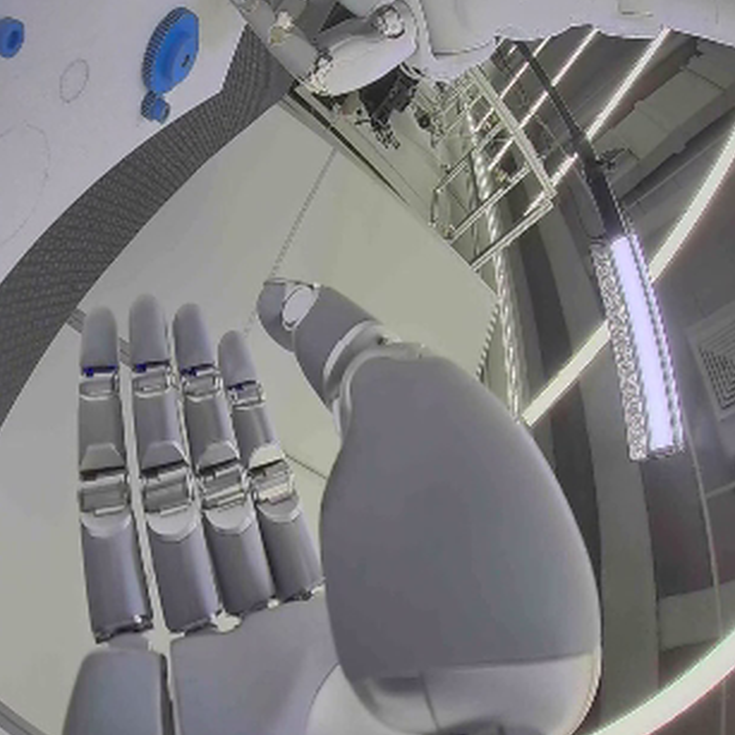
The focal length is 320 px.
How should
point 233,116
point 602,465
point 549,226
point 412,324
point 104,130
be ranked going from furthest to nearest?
point 549,226, point 602,465, point 412,324, point 233,116, point 104,130

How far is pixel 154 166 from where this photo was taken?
0.288 m

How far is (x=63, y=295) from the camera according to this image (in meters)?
0.217

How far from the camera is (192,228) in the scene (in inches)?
36.10

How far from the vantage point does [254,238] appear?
1.026 m

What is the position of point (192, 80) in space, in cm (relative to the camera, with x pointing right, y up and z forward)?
(-17.0, 24.1, 25.4)

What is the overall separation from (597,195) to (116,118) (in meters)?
0.858

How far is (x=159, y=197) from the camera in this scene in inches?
13.60

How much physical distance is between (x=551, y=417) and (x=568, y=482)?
0.450 metres

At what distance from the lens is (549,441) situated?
7.634 ft

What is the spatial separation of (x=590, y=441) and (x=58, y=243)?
8.670 ft

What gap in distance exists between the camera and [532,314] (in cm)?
285.7

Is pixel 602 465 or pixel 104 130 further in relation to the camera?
pixel 602 465

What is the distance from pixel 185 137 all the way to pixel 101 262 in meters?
0.159

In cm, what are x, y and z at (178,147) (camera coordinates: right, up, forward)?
(-22.3, 22.2, 32.0)

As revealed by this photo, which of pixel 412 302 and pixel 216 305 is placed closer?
pixel 216 305

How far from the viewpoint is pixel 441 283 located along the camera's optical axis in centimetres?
139.8

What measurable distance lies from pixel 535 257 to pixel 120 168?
3423 mm

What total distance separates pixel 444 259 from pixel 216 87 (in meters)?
1.228

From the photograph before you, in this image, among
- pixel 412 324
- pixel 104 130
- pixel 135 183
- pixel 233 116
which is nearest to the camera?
pixel 104 130

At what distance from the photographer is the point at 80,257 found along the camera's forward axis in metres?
0.223

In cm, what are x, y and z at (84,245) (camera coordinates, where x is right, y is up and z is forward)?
(-25.9, 9.9, 22.3)

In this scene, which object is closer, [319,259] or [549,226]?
[319,259]
